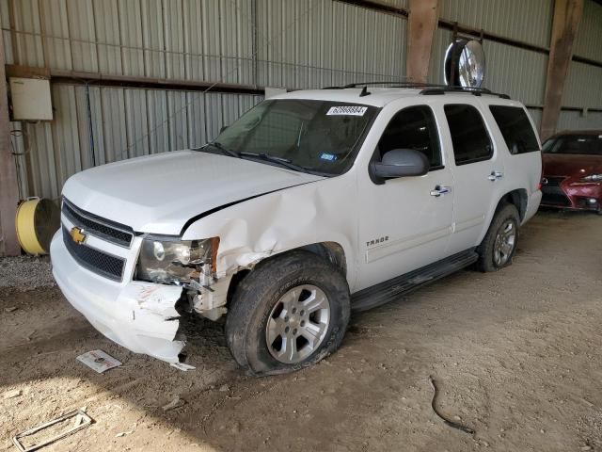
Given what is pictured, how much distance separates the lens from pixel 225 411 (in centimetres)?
305

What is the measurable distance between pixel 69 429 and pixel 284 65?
7078 mm

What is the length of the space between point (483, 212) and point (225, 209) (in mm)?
3065

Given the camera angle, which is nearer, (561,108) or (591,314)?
(591,314)

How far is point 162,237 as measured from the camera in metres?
2.81

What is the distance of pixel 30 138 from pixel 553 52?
15.0m

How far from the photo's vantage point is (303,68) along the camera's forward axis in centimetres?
904

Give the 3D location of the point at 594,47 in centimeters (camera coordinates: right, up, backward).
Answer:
(1083, 657, -1897)

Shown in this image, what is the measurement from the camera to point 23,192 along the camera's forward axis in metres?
5.98

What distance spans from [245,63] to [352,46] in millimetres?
2766

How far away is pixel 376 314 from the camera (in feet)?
14.9

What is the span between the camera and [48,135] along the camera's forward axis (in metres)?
6.13

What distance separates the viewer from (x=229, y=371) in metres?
3.50

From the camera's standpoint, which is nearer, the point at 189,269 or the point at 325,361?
the point at 189,269

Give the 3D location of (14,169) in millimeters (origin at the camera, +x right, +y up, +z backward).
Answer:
(-3125, 621, -5617)

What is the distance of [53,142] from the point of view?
20.3 feet

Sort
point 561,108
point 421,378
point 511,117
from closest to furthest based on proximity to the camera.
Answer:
point 421,378 < point 511,117 < point 561,108

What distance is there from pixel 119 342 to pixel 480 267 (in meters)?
3.95

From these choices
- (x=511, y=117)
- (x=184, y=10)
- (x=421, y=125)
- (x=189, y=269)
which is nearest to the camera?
(x=189, y=269)

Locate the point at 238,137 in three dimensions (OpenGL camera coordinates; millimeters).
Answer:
(-546, 768, -4496)

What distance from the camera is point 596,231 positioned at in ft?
26.2

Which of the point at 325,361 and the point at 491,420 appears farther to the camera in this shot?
the point at 325,361

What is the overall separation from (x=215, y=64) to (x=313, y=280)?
528 cm
